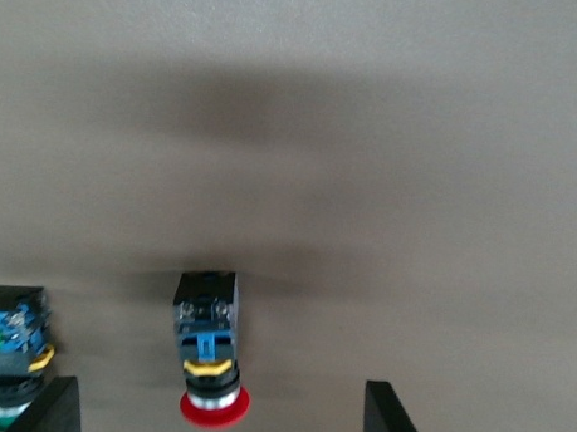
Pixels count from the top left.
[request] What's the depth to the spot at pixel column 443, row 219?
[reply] Looks like 257 mm.
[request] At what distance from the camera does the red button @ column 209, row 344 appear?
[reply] Maybe 238 mm.
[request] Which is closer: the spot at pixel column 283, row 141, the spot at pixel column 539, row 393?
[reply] Should be the spot at pixel column 283, row 141.
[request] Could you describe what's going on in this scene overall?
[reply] Two push-button style switches with dark bodies and blue and yellow parts lie on a plain grey-beige surface, one of them cut off by the left edge. Two dark gripper fingers show at the bottom of the photo. Soft shadows spread across the otherwise empty surface.
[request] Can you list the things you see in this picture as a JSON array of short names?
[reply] ["red push button with a dark switch body", "partly visible green-tipped switch", "two dark gripper fingers", "plain grey-beige surface"]
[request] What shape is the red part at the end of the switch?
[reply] Round, like a flat disc
